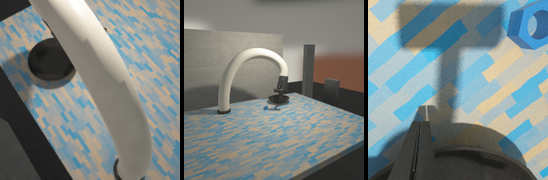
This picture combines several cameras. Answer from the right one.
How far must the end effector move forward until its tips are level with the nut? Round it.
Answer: Around 6 cm.
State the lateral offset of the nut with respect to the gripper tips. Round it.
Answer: Right: 10 cm.
